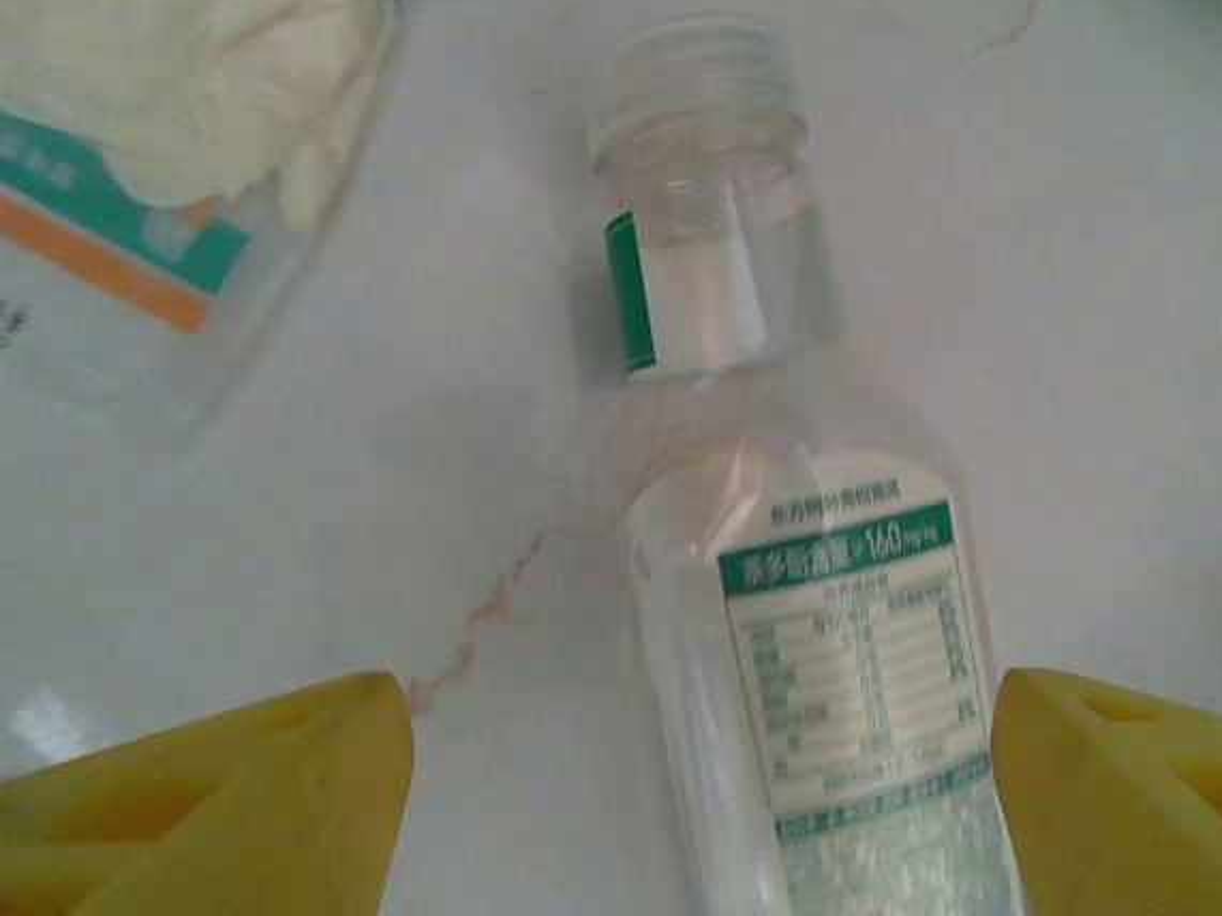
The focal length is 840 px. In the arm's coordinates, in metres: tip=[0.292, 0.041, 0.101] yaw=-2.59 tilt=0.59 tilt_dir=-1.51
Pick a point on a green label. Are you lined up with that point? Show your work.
Green label: at (797, 598)
Going straight down, the gripper lands at: (575, 595)
Error right in the picture: about 0.023 m
Error up in the picture: about 0.008 m
Picture right, in the arm's axes = (cos(yaw), sin(yaw)) = (cos(-2.59), sin(-2.59)) = (-0.852, -0.524)
Picture up, in the arm's axes = (-sin(yaw), cos(yaw)) = (0.524, -0.852)
Move = error right * picture right + error up * picture up = 0.023 * (-0.852, -0.524) + 0.008 * (0.524, -0.852) = (-0.015, -0.019) m
New position = tip + move = (0.292, 0.041) + (-0.015, -0.019) = (0.277, 0.022) m
Distance to move = sqrt((-0.015)^2 + (-0.019)^2) = 0.024 m
Lined up (within 0.02 m)? 0.024 >= 0.02, so no
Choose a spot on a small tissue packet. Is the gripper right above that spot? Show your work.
Small tissue packet: at (150, 103)
Going straight down, the gripper lands at: (575, 595)
Error right in the picture: about -0.079 m
Error up in the picture: about 0.095 m
Picture right, in the arm's axes = (cos(yaw), sin(yaw)) = (cos(-2.59), sin(-2.59)) = (-0.852, -0.524)
Picture up, in the arm's axes = (-sin(yaw), cos(yaw)) = (0.524, -0.852)
Move = error right * picture right + error up * picture up = -0.079 * (-0.852, -0.524) + 0.095 * (0.524, -0.852) = (0.117, -0.040) m
New position = tip + move = (0.292, 0.041) + (0.117, -0.040) = (0.409, 0.001) m
Distance to move = sqrt(0.117^2 + (-0.040)^2) = 0.124 m
Lined up (within 0.02 m)? 0.124 >= 0.02, so no
